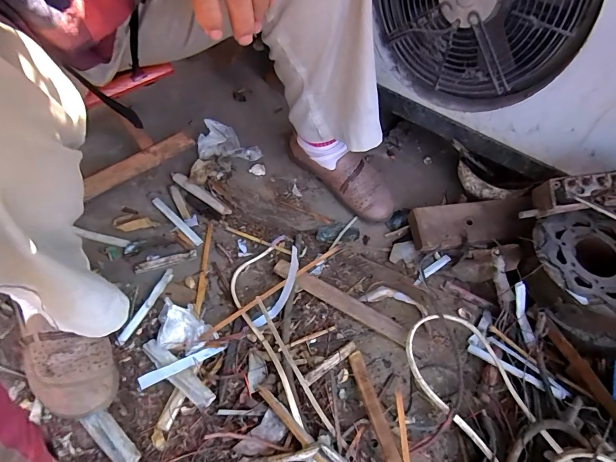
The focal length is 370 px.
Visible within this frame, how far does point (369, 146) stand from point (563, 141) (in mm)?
279

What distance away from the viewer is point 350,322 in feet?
1.683

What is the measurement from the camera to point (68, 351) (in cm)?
45.4

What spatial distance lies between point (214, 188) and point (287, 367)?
33.7 centimetres

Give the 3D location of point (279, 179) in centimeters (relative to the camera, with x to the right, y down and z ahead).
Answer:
(-5.1, -9.4, 67.4)

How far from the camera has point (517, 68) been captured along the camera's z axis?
1.626ft

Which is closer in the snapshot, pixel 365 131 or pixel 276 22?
pixel 276 22

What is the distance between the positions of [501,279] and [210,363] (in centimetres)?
40.7

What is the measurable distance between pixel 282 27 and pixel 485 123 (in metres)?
0.356

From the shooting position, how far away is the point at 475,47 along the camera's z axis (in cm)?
50.8

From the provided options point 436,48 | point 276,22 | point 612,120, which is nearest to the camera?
point 276,22

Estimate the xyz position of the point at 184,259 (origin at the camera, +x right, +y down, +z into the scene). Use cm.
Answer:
(-18.8, 4.4, 57.5)

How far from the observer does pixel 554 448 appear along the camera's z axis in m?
0.389

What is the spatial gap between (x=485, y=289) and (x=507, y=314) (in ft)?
0.181

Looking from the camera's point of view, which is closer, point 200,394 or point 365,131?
point 200,394

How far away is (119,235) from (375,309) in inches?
16.24

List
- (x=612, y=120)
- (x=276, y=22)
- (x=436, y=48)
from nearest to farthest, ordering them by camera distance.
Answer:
(x=276, y=22)
(x=612, y=120)
(x=436, y=48)

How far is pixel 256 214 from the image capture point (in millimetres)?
630

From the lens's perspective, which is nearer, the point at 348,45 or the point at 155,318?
the point at 348,45

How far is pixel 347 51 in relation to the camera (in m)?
0.423

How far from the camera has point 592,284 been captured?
442mm

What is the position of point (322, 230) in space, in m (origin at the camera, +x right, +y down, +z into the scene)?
(0.025, 0.000, 0.605)

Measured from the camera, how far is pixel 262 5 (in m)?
0.288
